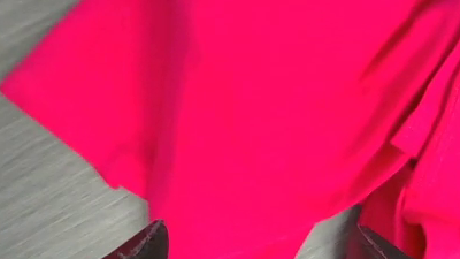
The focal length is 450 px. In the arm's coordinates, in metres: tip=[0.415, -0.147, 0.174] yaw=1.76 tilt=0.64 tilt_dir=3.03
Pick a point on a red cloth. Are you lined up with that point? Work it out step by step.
Red cloth: at (255, 77)
Spot straight below the gripper: (218, 151)
Error right in the picture ≈ 0.024 m
Error up in the picture ≈ 0.041 m
Picture right, in the arm's axes = (cos(yaw), sin(yaw)) = (cos(1.76), sin(1.76)) = (-0.188, 0.982)
Picture up, in the arm's axes = (-sin(yaw), cos(yaw)) = (-0.982, -0.188)
Move = error right × picture right + error up × picture up = 0.024 × (-0.188, 0.982) + 0.041 × (-0.982, -0.188) = (-0.045, 0.016) m
New position = tip + move = (0.415, -0.147) + (-0.045, 0.016) = (0.370, -0.131) m
Length of the move = √((-0.045)² + 0.016²) = 0.048 m
Lined up (within 0.02 m)? 0.048 ≥ 0.02, so no
